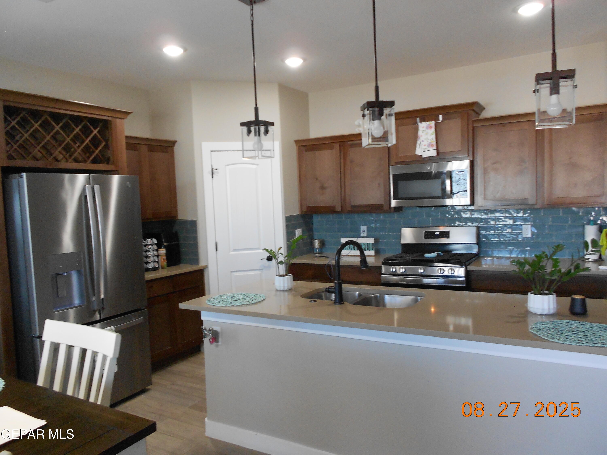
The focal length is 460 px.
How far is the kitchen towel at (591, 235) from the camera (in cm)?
394.2
